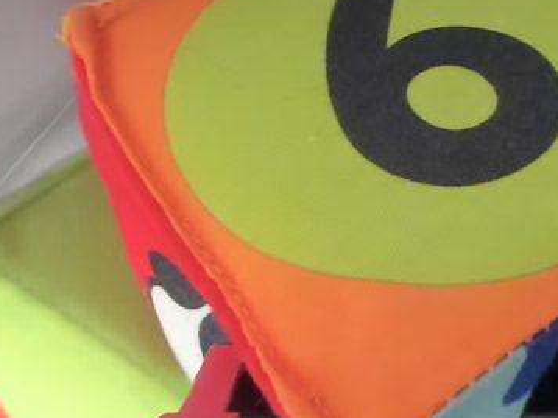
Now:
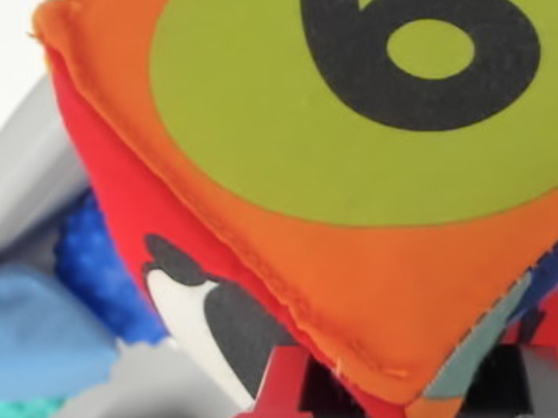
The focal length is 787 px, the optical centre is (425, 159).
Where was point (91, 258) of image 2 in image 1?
out of view
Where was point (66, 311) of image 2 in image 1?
out of view
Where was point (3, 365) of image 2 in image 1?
out of view
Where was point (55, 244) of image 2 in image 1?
out of view
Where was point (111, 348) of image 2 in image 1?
out of view
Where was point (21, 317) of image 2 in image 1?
out of view
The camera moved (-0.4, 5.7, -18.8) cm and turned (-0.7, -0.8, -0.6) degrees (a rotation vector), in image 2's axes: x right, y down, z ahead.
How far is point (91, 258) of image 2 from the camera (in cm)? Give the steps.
Match in image 1: out of view, so can't triangulate
Estimated depth ≈ 36.6 cm
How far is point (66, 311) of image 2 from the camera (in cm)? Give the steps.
Match in image 1: out of view, so can't triangulate
Estimated depth ≈ 35.0 cm
